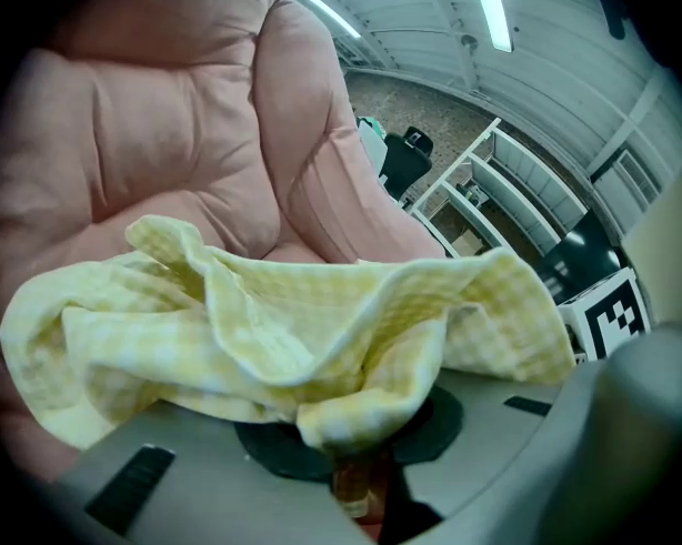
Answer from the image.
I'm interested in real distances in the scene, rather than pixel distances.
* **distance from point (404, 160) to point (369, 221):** 1394 mm
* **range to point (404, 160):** 1232 mm
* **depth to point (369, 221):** 277 mm
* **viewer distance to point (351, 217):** 272 mm
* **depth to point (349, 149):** 253 mm
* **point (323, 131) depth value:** 232 mm
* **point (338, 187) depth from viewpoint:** 258 mm
